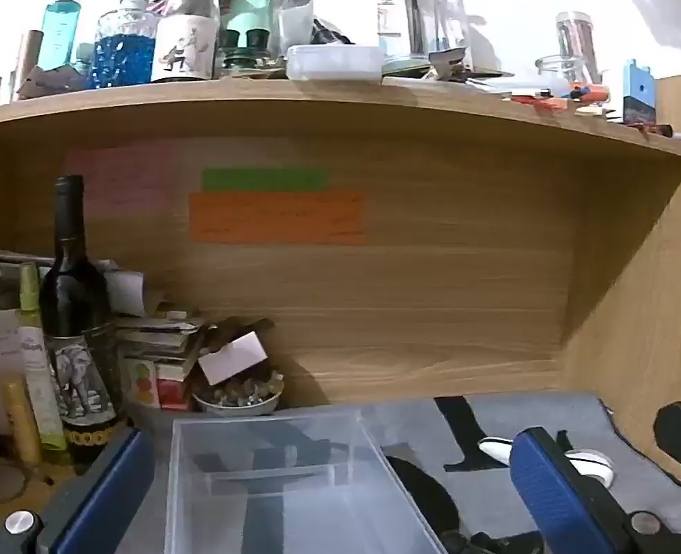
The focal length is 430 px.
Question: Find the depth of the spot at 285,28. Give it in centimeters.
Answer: 36.1 cm

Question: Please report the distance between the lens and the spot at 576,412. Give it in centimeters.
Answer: 46.2 cm

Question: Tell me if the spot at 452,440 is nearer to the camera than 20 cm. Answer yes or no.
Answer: no

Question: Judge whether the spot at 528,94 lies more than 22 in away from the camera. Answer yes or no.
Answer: no

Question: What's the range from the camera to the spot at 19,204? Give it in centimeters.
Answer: 44.6 cm

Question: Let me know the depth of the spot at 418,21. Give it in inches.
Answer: 17.0 in

